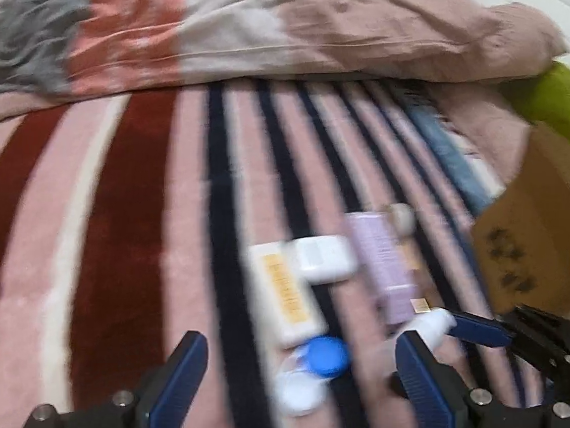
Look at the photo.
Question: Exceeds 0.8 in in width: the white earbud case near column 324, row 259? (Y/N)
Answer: Y

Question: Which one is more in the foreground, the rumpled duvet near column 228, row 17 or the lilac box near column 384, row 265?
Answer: the lilac box

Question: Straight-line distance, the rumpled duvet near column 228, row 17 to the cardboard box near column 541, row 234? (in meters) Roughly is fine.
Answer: about 0.46 m

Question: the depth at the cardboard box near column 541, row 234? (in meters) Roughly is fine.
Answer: about 0.24 m

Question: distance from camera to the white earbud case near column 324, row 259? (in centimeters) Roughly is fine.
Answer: about 25 cm

